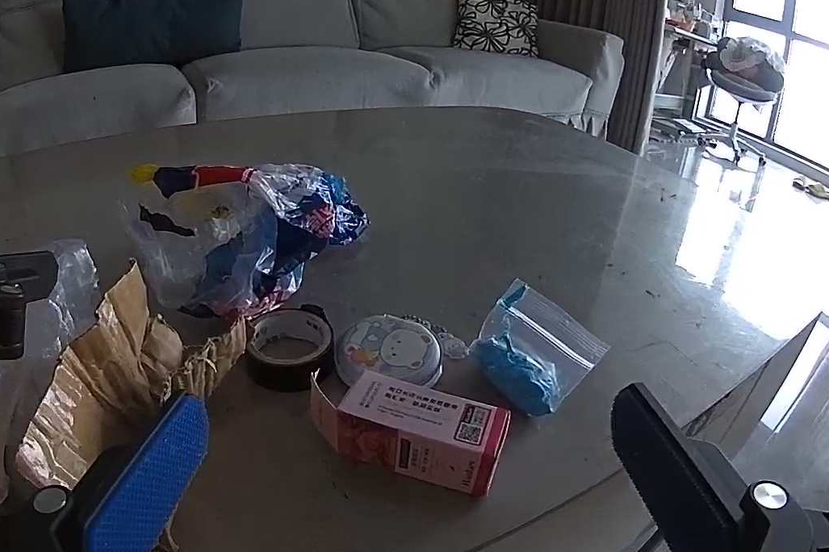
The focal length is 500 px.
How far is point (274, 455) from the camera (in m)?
0.198
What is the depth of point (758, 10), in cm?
270.1
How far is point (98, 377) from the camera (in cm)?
16.1
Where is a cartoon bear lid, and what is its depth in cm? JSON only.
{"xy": [398, 348], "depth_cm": 24.8}
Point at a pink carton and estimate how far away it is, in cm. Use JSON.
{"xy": [416, 432], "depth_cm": 18.3}
